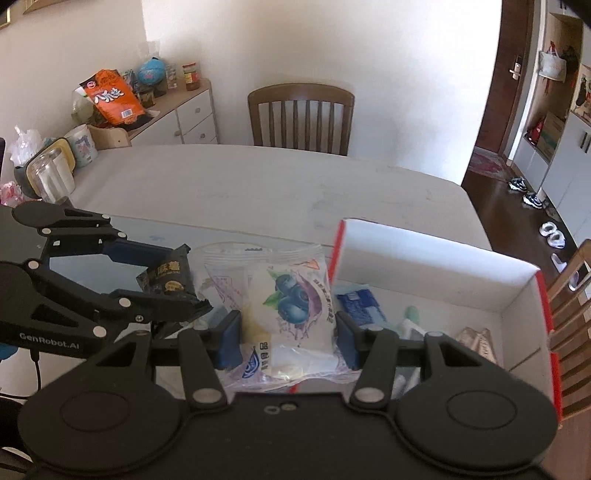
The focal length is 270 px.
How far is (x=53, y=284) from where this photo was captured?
10.5 centimetres

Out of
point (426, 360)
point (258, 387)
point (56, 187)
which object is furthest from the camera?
point (56, 187)

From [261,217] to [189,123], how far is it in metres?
0.866

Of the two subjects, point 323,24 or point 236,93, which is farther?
point 236,93

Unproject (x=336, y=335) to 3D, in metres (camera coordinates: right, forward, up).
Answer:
(0.023, 0.129, -0.040)

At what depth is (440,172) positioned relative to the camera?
118.6 centimetres

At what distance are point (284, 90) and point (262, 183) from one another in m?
0.712

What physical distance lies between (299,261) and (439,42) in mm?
1201

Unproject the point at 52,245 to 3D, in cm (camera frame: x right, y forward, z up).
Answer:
(-15.5, 13.1, 0.5)

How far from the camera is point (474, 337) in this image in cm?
27.1

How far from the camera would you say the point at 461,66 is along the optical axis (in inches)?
30.75

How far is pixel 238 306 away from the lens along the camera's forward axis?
0.456ft

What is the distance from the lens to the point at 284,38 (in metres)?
0.914

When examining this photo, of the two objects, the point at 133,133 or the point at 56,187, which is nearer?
the point at 56,187

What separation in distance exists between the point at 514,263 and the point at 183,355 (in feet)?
1.196

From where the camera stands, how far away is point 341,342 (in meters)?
0.121

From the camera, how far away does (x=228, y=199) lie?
1.716 ft

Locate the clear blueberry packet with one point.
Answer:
(284, 310)
